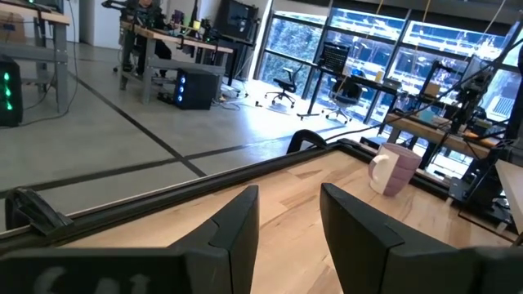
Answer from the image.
<question>Suppose a laser rangefinder on the camera measures both. Which reflection returns sooner, the black strip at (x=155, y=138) or the ribbed lavender mug?</question>
<answer>the ribbed lavender mug</answer>
<question>Lowering the maximum range of a depth filter until one of the black strip or the ribbed lavender mug is dropped, which goes first?</question>
<answer>the black strip</answer>
<question>A curtain drawn across the picture starting from the right side would cover which first, the black strip or the ribbed lavender mug?</question>
<answer>the ribbed lavender mug</answer>
<question>Using pixel coordinates with the origin at the top-left corner, does the black strip have a smaller x value than the ribbed lavender mug?</question>
<answer>yes</answer>
